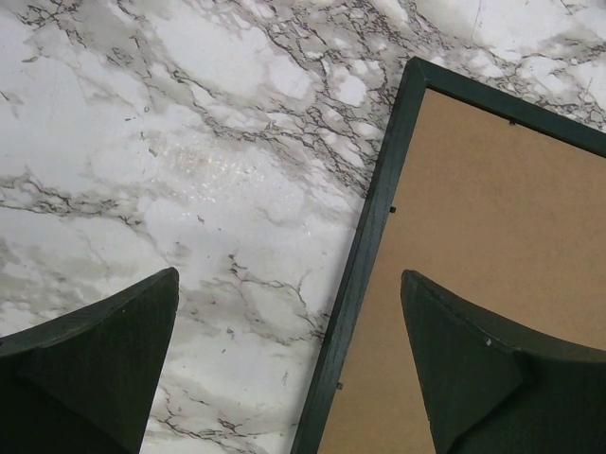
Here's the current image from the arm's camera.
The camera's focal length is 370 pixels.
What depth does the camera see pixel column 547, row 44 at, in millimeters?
roughly 288 mm
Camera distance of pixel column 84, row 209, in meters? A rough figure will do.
roughly 0.24 m
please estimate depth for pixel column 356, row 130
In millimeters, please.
roughly 268 mm
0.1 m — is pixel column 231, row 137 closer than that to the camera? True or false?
false
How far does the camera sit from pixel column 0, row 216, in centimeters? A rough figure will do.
roughly 23 cm
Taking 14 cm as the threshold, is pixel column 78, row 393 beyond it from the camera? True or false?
false
